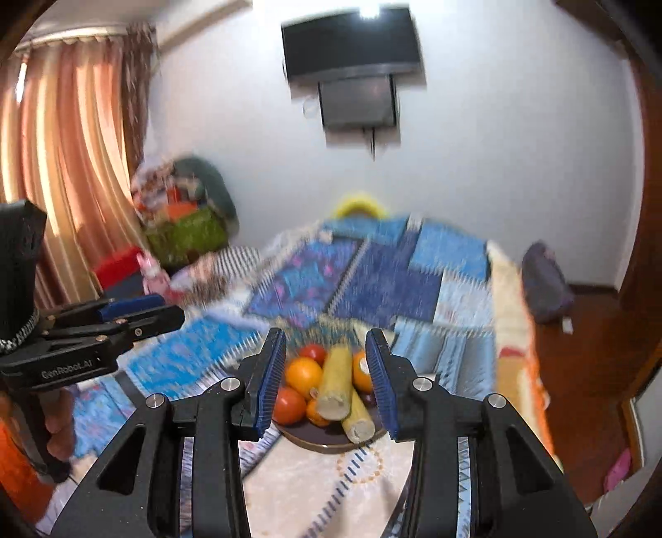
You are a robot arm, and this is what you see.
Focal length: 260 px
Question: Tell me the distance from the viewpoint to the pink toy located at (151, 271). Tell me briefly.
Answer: Somewhere near 90.1 cm.

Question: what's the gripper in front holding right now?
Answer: nothing, its jaws are open

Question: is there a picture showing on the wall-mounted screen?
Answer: no, it's dark

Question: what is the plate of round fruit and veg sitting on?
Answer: a patchwork cover, mostly blue

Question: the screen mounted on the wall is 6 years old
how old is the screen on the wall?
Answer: 6 years

